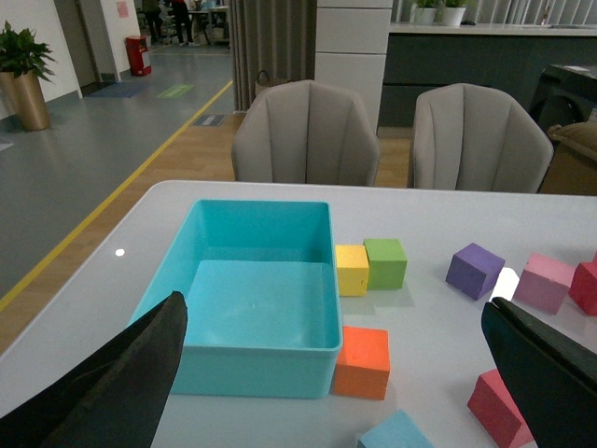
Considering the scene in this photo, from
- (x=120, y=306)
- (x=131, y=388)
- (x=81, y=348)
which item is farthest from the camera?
(x=120, y=306)

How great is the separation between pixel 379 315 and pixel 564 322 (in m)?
0.279

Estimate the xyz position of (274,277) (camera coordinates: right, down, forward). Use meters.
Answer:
(-0.040, 0.082, 0.627)

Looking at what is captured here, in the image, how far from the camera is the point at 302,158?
3.691 feet

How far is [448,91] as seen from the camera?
3.484 feet

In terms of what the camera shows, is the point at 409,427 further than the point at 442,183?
No

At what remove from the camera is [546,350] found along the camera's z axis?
0.257 ft

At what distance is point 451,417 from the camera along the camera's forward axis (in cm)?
42.4

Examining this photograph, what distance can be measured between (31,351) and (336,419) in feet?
1.356

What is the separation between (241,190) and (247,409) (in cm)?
58.0

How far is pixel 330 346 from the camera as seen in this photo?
44.1cm

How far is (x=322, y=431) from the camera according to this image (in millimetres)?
410

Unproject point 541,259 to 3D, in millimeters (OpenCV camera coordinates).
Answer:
(386, 48, 585)

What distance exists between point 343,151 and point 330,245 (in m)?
0.606

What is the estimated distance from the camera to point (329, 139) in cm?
107.9

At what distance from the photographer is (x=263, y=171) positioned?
1.138 meters

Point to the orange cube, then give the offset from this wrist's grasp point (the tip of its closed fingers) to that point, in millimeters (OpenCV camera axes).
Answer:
(363, 360), offset (64, 127, 316)

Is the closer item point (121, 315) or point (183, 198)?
point (121, 315)
